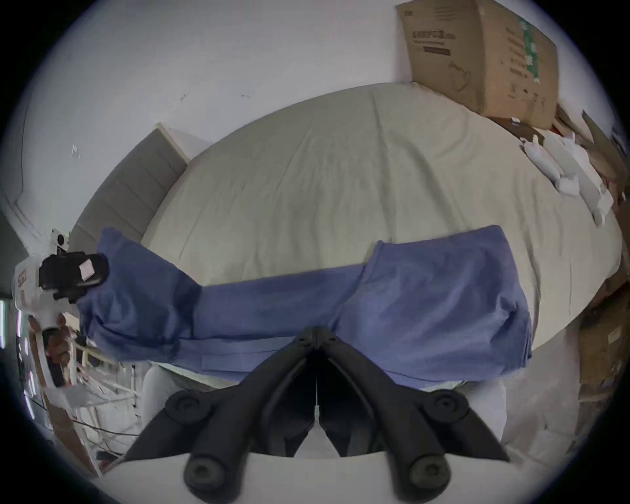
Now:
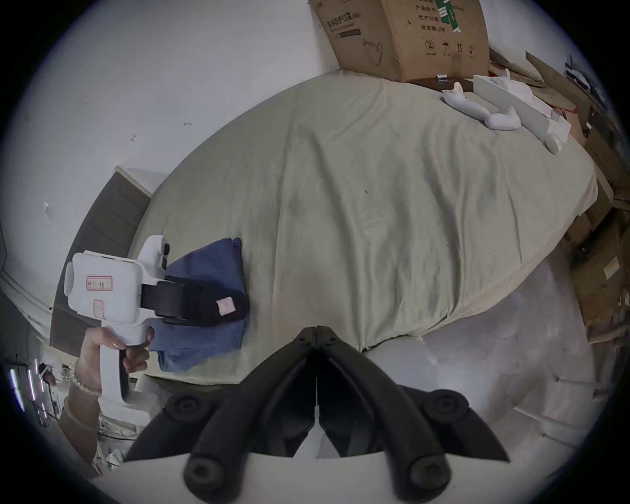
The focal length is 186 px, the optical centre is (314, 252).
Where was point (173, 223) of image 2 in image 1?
[222, 197]
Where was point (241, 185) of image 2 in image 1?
[327, 176]
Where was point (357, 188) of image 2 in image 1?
[470, 221]
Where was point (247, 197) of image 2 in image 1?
[339, 193]
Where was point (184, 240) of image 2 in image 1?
[242, 220]
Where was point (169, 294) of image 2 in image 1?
moved
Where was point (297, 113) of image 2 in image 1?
[382, 116]
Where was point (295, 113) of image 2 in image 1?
[379, 116]
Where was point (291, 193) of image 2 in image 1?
[401, 205]
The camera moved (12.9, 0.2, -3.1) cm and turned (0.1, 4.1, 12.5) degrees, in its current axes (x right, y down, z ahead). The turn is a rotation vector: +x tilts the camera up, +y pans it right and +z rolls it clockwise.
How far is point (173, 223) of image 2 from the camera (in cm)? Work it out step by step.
In image 1: (222, 197)
Lens distortion: too large to triangulate
Depth by eye ≈ 46.4 cm
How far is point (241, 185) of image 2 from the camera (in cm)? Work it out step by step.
In image 1: (327, 176)
Lens distortion: too large to triangulate
Depth by eye ≈ 37.2 cm
